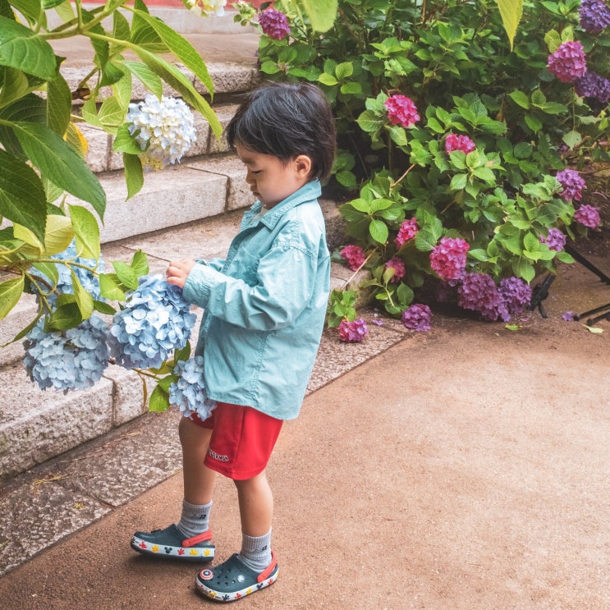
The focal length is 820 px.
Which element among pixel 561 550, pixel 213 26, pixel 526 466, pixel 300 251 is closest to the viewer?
pixel 300 251

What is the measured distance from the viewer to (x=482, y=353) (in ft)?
11.9

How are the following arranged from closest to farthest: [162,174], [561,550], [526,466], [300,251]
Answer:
[300,251] < [561,550] < [526,466] < [162,174]

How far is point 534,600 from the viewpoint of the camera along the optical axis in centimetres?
210

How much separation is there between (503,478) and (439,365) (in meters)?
0.87

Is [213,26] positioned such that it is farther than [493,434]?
Yes

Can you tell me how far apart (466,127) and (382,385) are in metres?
1.47

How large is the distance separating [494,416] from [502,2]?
254 cm

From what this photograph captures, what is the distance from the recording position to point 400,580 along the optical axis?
2131 millimetres

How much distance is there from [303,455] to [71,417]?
754 millimetres

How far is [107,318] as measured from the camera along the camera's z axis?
9.40ft

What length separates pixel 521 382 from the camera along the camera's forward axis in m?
3.36

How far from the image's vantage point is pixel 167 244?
11.3 feet

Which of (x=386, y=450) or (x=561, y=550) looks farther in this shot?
(x=386, y=450)

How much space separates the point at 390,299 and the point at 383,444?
1.20m

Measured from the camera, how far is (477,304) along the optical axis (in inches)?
153

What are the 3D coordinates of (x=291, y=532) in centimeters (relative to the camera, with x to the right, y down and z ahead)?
(-4, 64, 230)

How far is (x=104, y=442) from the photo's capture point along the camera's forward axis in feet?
8.57

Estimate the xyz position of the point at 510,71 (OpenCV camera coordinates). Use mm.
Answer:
(1031, -1171, 4094)

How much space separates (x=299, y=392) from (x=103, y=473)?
85 cm

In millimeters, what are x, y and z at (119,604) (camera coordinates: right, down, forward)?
(-449, 725, 1972)

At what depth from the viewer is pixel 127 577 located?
2070 millimetres

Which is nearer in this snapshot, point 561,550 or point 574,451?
point 561,550
